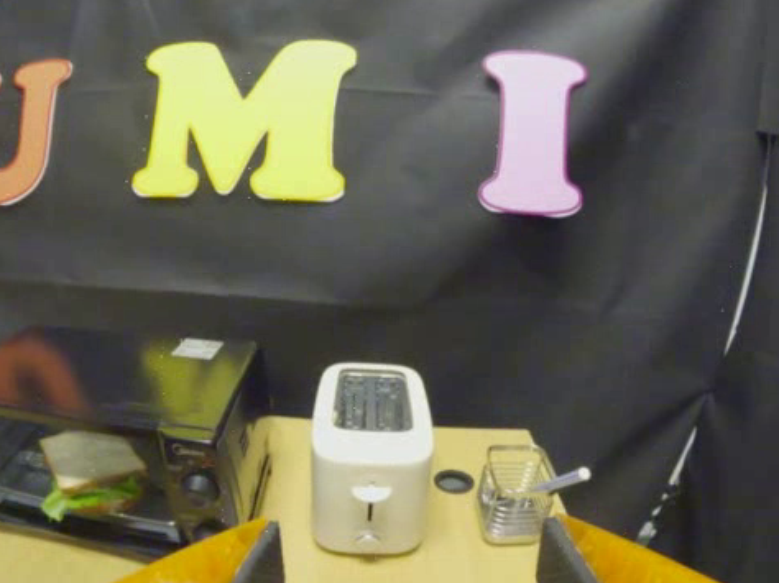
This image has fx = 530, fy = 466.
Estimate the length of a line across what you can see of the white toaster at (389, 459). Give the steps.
Actual span ~ 10.7 cm
Edges: (313, 459), (431, 459)
Span in the image = 431 - 313 = 118 px
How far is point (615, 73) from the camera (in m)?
0.694
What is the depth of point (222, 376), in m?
0.504
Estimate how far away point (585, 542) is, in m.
0.121
